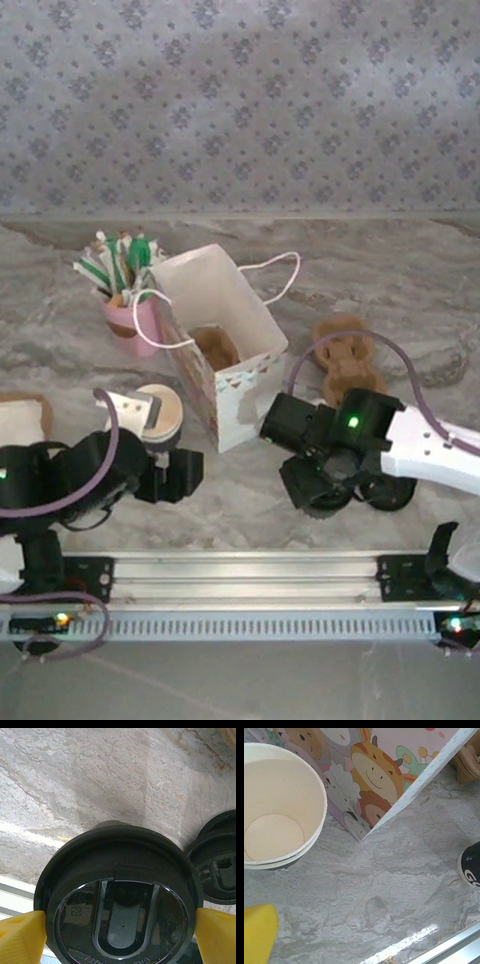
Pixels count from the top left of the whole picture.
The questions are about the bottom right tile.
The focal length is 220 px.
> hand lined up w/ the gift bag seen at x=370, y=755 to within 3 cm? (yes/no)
No
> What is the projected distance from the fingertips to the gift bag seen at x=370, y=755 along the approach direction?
Approx. 11.0 cm
